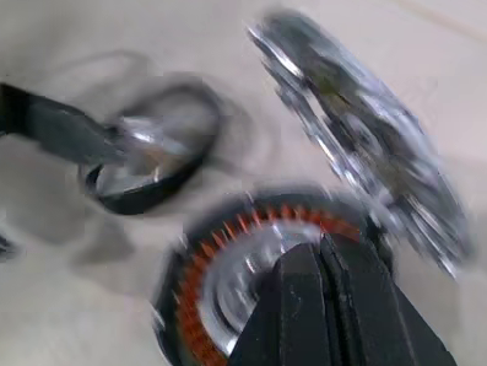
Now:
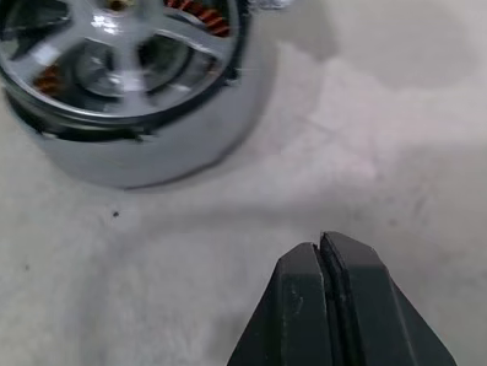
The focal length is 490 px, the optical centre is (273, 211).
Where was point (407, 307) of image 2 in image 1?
on the gripper
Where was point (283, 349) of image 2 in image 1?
on the gripper
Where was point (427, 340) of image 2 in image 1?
on the gripper
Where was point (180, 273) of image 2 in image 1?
out of view
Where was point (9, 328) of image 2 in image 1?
out of view
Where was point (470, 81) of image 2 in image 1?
out of view
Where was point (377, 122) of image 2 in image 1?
out of view
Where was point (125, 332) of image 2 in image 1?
out of view
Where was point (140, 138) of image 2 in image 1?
out of view
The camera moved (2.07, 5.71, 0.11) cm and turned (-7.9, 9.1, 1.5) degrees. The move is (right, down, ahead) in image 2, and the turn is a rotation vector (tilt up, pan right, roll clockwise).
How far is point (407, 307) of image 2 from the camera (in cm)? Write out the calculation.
Same point in image 1: it moves with the camera, so can't triangulate
Estimated depth ≈ 7.2 cm
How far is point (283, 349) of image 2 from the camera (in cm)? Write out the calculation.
Same point in image 1: it moves with the camera, so can't triangulate
Estimated depth ≈ 6.4 cm
